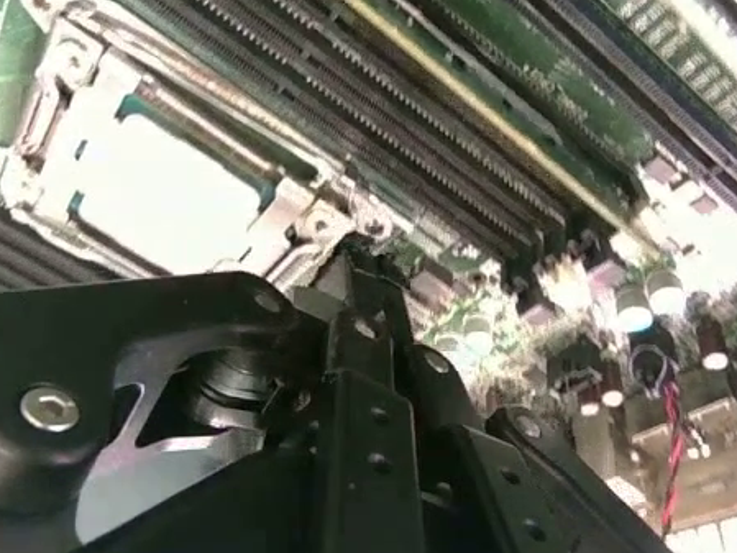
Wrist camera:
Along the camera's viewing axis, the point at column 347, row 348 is 11 cm out.
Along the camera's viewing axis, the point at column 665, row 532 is 17 cm out.
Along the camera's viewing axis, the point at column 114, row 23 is 14 cm out.
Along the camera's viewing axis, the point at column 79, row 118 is 15 cm out.
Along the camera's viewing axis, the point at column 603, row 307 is 18 cm out.
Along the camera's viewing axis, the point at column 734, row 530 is 17 cm out.
